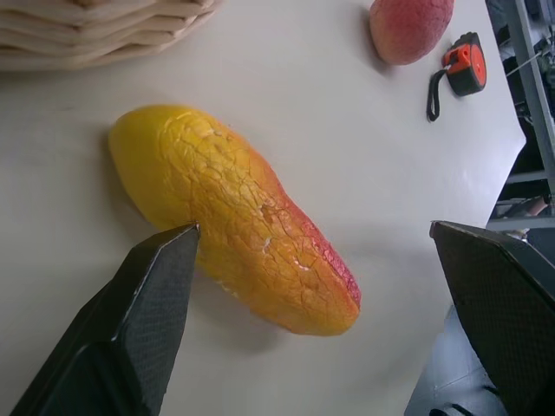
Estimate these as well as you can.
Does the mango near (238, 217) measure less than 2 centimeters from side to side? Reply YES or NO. NO.
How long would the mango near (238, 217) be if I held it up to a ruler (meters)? 0.113
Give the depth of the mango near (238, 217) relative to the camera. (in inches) 4.2
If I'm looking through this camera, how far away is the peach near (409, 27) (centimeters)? 25.4
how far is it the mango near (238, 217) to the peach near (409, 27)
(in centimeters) 23.1
